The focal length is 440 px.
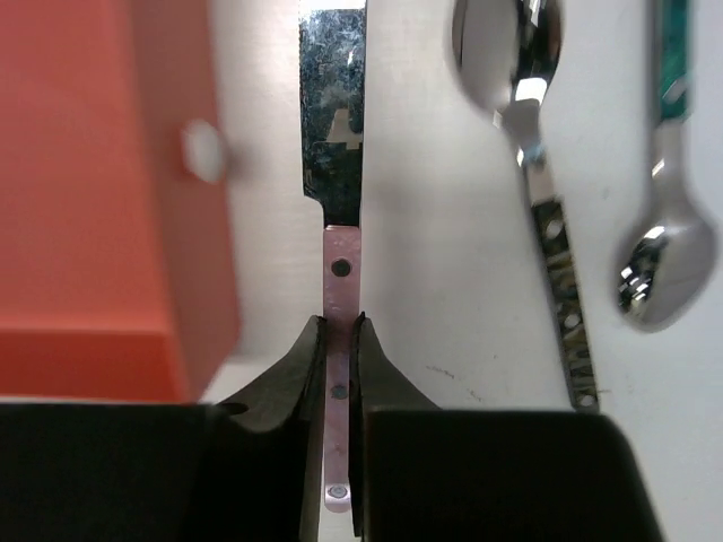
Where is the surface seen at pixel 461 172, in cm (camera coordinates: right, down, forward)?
(4.4, -4.7, 19.6)

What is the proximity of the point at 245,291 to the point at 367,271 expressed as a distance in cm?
6.1

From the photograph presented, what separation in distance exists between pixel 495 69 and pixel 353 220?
95 mm

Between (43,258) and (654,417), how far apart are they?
1.058 ft

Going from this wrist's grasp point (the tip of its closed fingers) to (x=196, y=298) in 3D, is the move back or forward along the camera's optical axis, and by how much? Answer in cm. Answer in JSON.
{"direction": "forward", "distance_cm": 2.1}

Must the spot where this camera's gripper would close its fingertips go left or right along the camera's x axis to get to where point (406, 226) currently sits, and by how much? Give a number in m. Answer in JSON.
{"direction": "right", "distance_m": 0.027}

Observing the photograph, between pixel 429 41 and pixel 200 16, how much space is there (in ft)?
0.299

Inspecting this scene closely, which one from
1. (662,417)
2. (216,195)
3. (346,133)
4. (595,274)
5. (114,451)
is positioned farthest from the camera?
(662,417)

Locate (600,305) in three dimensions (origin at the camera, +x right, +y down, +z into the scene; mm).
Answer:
(116, 13, 213)

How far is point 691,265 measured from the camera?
0.197 m

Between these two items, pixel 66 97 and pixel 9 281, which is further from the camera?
pixel 9 281

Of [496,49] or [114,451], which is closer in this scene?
[114,451]

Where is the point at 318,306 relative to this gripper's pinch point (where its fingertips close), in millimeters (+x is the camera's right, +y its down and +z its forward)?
(-15, -2, 69)

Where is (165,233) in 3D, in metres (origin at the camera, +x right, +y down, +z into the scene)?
(-0.066, -0.015, 0.147)

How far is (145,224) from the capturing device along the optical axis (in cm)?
20.7

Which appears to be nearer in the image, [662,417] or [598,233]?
[598,233]

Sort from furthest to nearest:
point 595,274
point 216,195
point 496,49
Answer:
point 595,274
point 216,195
point 496,49

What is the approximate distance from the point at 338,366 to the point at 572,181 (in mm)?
137

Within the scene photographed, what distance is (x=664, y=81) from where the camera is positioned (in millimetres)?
174

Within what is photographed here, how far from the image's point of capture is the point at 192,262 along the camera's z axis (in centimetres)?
16.9

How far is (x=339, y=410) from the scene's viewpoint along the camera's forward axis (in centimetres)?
13.6

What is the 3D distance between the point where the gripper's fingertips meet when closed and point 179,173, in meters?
0.079

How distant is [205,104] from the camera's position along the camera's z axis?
0.175 m

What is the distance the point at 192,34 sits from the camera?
0.163 meters

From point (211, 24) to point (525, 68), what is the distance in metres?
0.127

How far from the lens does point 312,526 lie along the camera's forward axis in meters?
0.084

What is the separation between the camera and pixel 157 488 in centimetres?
3.0
